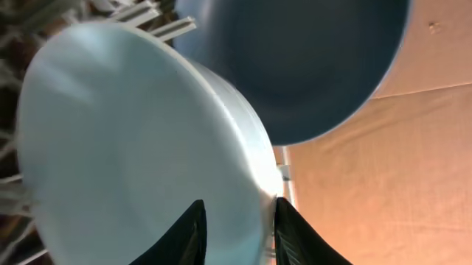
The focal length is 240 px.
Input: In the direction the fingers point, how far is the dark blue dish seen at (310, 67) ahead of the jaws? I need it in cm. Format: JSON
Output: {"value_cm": 15.4}
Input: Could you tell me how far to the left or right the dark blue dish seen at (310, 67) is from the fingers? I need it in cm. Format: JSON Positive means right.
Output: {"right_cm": 6.9}
